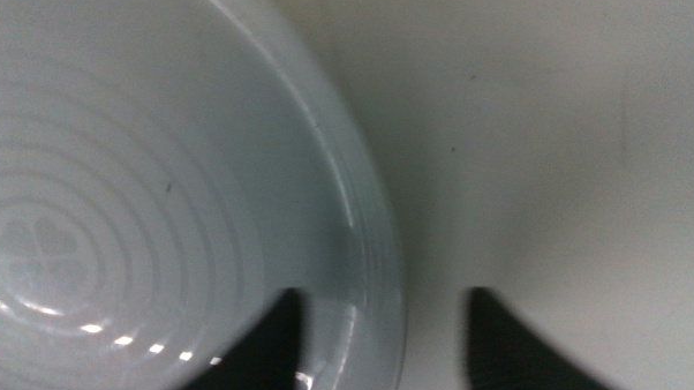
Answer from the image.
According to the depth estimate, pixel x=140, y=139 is 12 cm from the camera.
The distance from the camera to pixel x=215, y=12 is 11 cm.
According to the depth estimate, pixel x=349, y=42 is 11 cm from the camera.
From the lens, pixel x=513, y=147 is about 11 cm away.
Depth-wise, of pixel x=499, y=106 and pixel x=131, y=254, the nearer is pixel x=499, y=106.
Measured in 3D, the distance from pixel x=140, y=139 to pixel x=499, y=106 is 8 cm.
